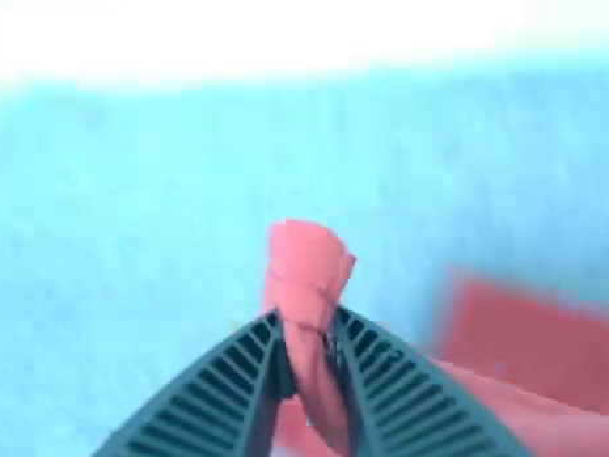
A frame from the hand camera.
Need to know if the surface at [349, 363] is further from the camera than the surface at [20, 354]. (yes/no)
no
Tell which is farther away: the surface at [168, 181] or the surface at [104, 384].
The farther one is the surface at [168, 181].
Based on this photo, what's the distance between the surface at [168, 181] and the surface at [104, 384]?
My estimate is 0.171 m.
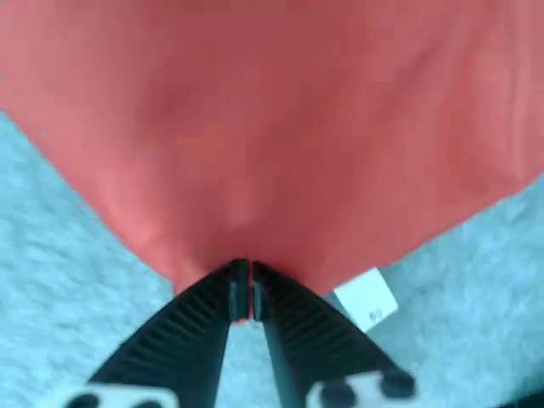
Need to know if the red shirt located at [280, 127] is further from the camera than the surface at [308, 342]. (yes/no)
yes
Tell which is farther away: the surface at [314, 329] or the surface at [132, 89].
The farther one is the surface at [132, 89].
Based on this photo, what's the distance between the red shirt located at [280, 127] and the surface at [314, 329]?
My estimate is 0.070 m.
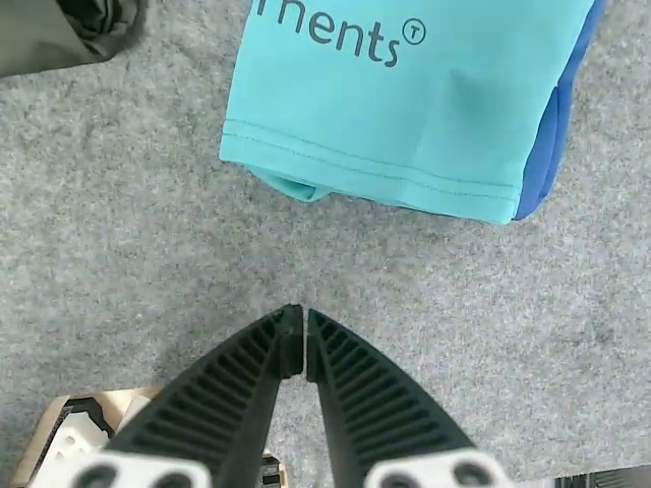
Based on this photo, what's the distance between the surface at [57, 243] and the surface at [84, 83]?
My estimate is 0.081 m.
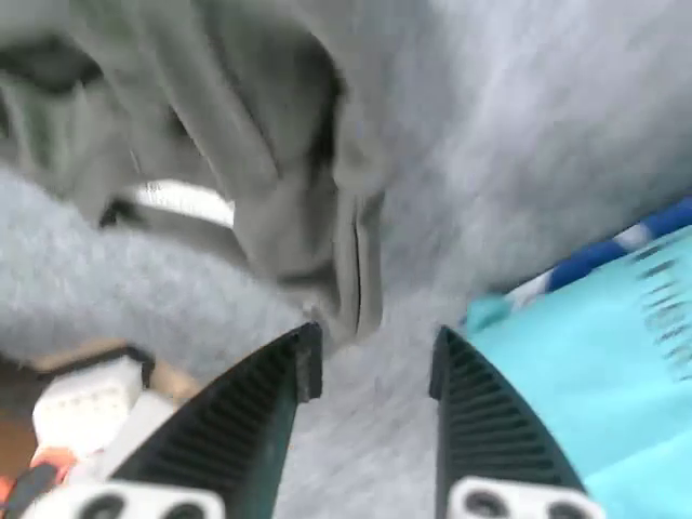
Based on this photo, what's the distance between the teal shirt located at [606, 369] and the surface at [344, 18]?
My estimate is 0.154 m.
